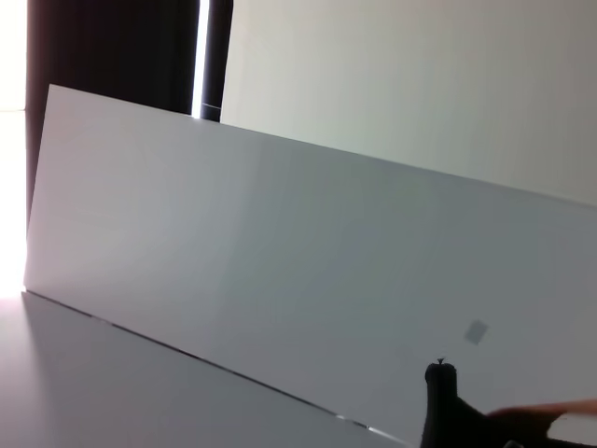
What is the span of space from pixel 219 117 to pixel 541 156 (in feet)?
2.41

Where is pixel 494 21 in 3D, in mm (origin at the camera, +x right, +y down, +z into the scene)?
(367, -373, 1039)

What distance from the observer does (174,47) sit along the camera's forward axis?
1.41m

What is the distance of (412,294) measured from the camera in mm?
760

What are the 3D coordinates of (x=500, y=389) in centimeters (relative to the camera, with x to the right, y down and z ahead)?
(26.4, 20.7, 72.8)

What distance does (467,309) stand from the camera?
2.406 feet

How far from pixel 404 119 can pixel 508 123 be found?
7.68 inches

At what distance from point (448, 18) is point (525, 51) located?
0.16 meters

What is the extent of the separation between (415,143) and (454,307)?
47.8 cm

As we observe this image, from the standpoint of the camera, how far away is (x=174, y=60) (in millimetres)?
1416

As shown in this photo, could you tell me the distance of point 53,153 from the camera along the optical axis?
3.238ft

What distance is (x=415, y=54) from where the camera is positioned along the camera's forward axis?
1.11 metres

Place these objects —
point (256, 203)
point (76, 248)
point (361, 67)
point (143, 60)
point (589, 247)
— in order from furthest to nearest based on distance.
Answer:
point (143, 60) > point (361, 67) > point (76, 248) > point (256, 203) > point (589, 247)

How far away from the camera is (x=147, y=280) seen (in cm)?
94.1

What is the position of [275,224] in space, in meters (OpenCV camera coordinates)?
(-0.024, -0.003, 0.831)

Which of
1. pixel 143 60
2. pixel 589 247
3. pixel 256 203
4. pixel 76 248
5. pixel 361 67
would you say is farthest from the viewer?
pixel 143 60

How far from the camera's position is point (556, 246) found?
0.69 m

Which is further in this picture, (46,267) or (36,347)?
(46,267)

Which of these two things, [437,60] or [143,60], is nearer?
[437,60]

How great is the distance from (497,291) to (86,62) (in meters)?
1.23

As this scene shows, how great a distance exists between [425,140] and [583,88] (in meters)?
0.28

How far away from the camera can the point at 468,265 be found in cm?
72.7

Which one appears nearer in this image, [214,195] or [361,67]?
[214,195]
